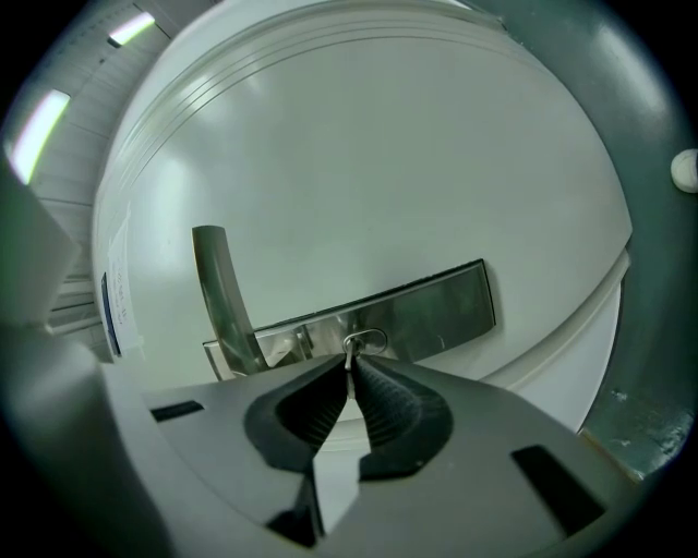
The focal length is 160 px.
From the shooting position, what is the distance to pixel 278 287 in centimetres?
15.4

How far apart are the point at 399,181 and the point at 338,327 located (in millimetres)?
145

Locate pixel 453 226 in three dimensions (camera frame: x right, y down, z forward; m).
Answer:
(0.096, -0.047, 0.137)

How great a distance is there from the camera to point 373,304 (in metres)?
0.136

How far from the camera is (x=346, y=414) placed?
148mm

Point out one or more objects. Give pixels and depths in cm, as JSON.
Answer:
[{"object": "handle lever", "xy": [224, 293], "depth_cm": 9.2}, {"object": "lock plate", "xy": [436, 310], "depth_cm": 13.3}, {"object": "door", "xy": [359, 152], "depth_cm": 14.1}]

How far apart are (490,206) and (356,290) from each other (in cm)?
16.3

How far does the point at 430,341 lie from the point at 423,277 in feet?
0.193

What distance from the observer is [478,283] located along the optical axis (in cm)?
13.0

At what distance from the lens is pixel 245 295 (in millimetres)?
157

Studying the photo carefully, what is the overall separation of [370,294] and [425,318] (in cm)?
5.3

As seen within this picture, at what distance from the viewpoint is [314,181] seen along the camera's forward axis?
0.146 meters

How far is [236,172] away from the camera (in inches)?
6.04

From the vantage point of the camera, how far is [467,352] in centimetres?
13.7

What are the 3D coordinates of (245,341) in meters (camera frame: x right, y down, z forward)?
(-0.070, 0.044, 0.095)
